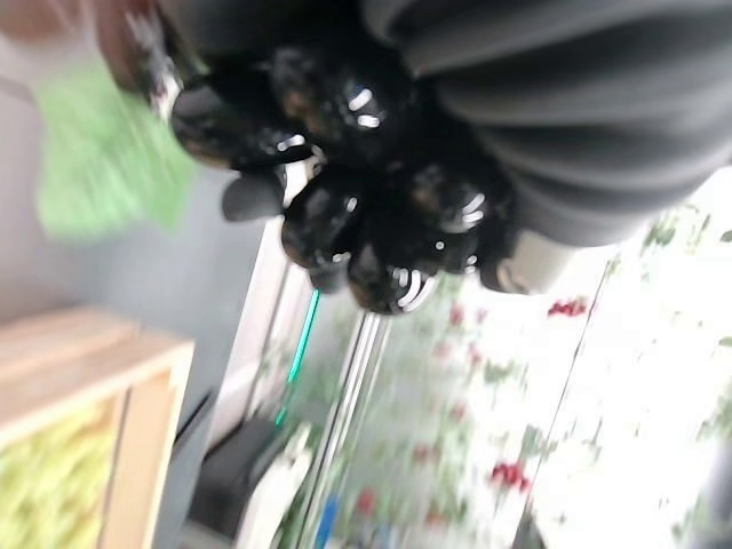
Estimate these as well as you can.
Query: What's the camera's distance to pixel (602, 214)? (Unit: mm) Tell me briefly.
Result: The camera sees pixel (602, 214) at a depth of 63 mm.
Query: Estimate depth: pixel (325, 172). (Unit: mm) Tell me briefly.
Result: Relative to the camera, pixel (325, 172) sits at a depth of 98 mm.
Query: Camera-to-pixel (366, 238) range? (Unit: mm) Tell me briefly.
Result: The depth of pixel (366, 238) is 96 mm.
